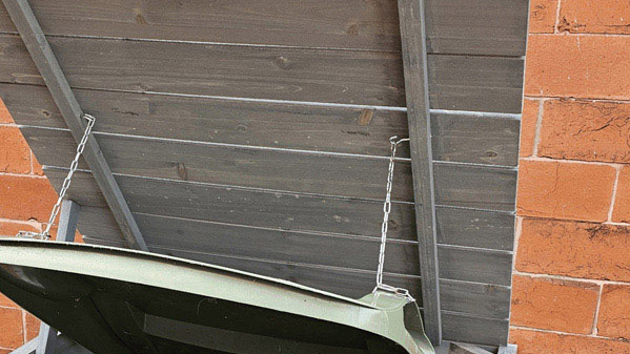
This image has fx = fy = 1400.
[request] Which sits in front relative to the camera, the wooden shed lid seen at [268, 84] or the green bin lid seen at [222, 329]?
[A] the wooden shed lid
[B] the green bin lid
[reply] [A]
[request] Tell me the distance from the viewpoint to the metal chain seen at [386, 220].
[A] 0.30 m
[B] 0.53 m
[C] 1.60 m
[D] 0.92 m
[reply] [C]
